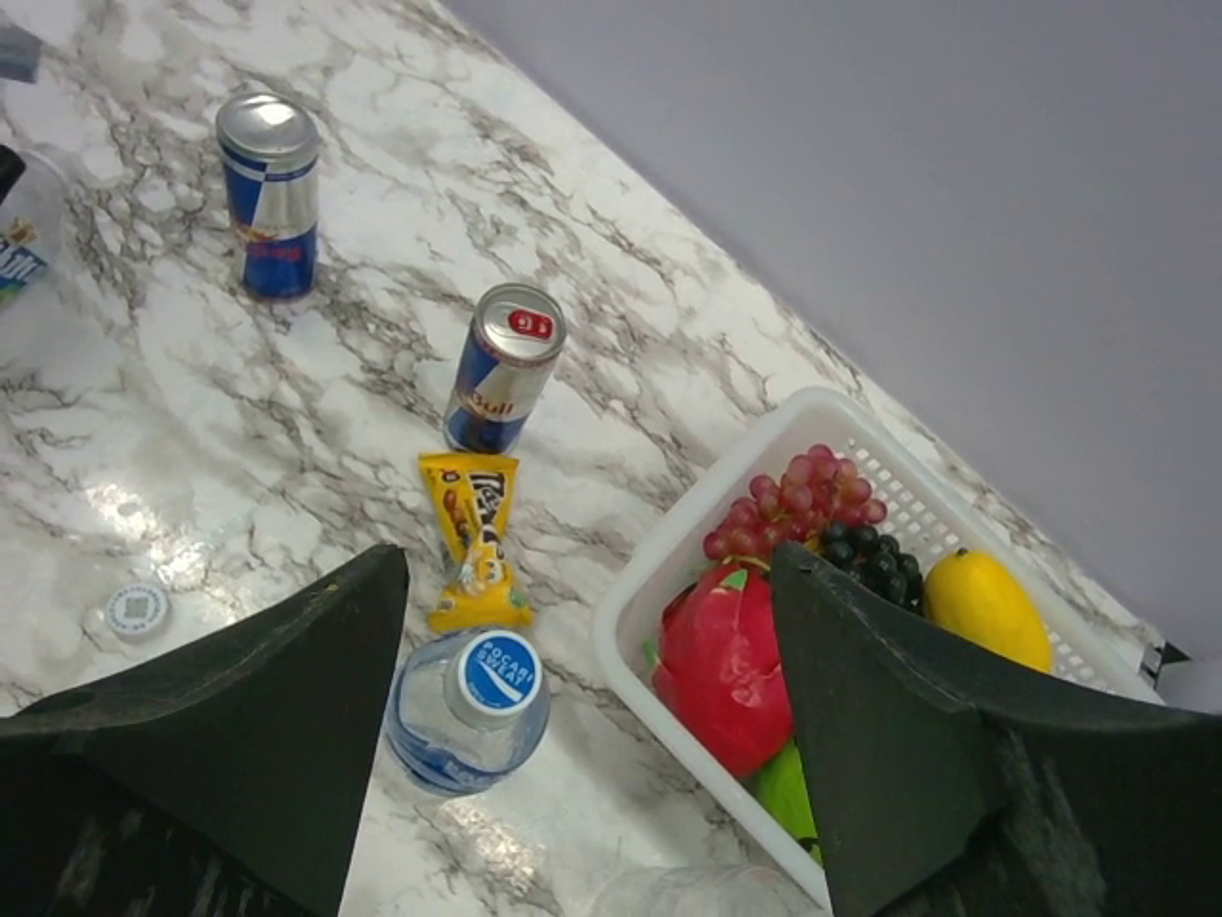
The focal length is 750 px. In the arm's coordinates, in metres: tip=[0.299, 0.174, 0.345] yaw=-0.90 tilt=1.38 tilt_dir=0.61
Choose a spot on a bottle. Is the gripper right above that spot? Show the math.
Bottle: at (468, 705)
Going straight down, the gripper lands at: (478, 688)
Error right in the picture ≈ -0.002 m
Error up in the picture ≈ -0.005 m
Picture right, in the arm's axes = (cos(yaw), sin(yaw)) = (cos(-0.90), sin(-0.90)) = (0.622, -0.783)
Picture up, in the arm's axes = (-sin(yaw), cos(yaw)) = (0.783, 0.622)
Move = error right * picture right + error up * picture up = -0.002 * (0.622, -0.783) + (-0.005) * (0.783, 0.622) = (-0.005, -0.002) m
Goal = tip + move = (0.299, 0.174) + (-0.005, -0.002) = (0.294, 0.172) m
Length of the move = sqrt((-0.005)^2 + (-0.002)^2) = 0.005 m
Lined up (within 0.02 m)? 0.005 < 0.02, so yes
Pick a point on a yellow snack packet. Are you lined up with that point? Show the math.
Yellow snack packet: at (468, 486)
Going straight down, the gripper lands at: (478, 688)
Error right in the picture ≈ 0.011 m
Error up in the picture ≈ 0.162 m
Picture right, in the arm's axes = (cos(yaw), sin(yaw)) = (cos(-0.90), sin(-0.90)) = (0.622, -0.783)
Picture up, in the arm's axes = (-sin(yaw), cos(yaw)) = (0.783, 0.622)
Move = error right * picture right + error up * picture up = 0.011 * (0.622, -0.783) + 0.162 * (0.783, 0.622) = (0.134, 0.092) m
Goal = tip + move = (0.299, 0.174) + (0.134, 0.092) = (0.433, 0.266) m
Length of the move = sqrt(0.134^2 + 0.092^2) = 0.163 m
Lined up (within 0.02 m)? 0.163 >= 0.02, so no
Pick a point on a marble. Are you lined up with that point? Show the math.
Marble: at (210, 444)
Going straight down, the gripper lands at: (478, 688)
Error right in the picture ≈ -0.146 m
Error up in the picture ≈ 0.180 m
Picture right, in the arm's axes = (cos(yaw), sin(yaw)) = (cos(-0.90), sin(-0.90)) = (0.622, -0.783)
Picture up, in the arm's axes = (-sin(yaw), cos(yaw)) = (0.783, 0.622)
Move = error right * picture right + error up * picture up = -0.146 * (0.622, -0.783) + 0.180 * (0.783, 0.622) = (0.050, 0.226) m
Goal = tip + move = (0.299, 0.174) + (0.050, 0.226) = (0.349, 0.400) m
Length of the move = sqrt(0.050^2 + 0.226^2) = 0.231 m
Lined up (within 0.02 m)? 0.231 >= 0.02, so no
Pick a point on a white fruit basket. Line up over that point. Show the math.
White fruit basket: at (930, 524)
Going straight down, the gripper lands at: (478, 688)
Error right in the picture ≈ 0.319 m
Error up in the picture ≈ 0.154 m
Picture right, in the arm's axes = (cos(yaw), sin(yaw)) = (cos(-0.90), sin(-0.90)) = (0.622, -0.783)
Picture up, in the arm's axes = (-sin(yaw), cos(yaw)) = (0.783, 0.622)
Move = error right * picture right + error up * picture up = 0.319 * (0.622, -0.783) + 0.154 * (0.783, 0.622) = (0.319, -0.154) m
Goal = tip + move = (0.299, 0.174) + (0.319, -0.154) = (0.618, 0.020) m
Length of the move = sqrt(0.319^2 + (-0.154)^2) = 0.354 m
Already lined up (within 0.02 m)? 0.354 >= 0.02, so no
